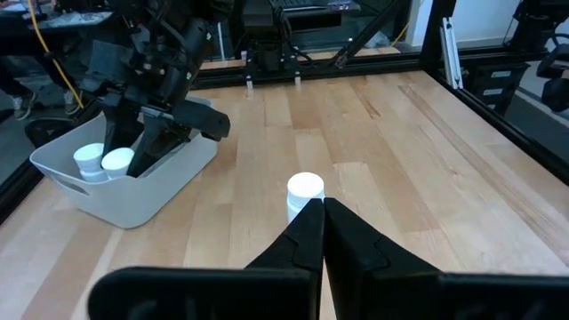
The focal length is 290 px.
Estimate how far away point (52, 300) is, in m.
0.27
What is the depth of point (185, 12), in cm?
31.6
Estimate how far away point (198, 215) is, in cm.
34.8
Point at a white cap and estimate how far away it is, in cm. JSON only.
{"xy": [305, 186], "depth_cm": 27.9}
